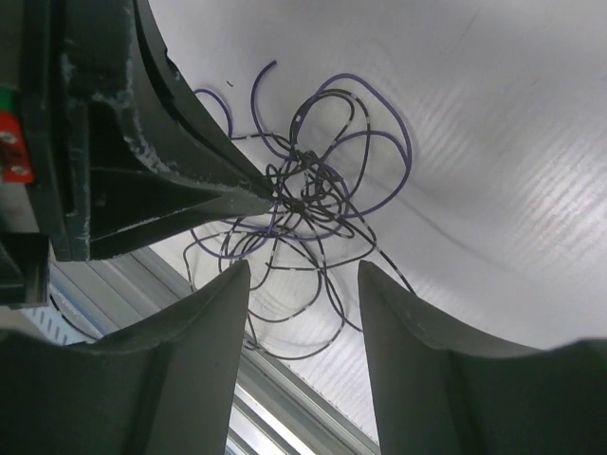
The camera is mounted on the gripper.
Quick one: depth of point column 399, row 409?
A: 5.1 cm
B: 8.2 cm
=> B
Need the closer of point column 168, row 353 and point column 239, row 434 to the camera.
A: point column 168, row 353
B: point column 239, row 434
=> A
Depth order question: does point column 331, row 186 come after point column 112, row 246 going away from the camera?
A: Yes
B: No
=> A
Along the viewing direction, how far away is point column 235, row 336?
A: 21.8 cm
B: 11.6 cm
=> B
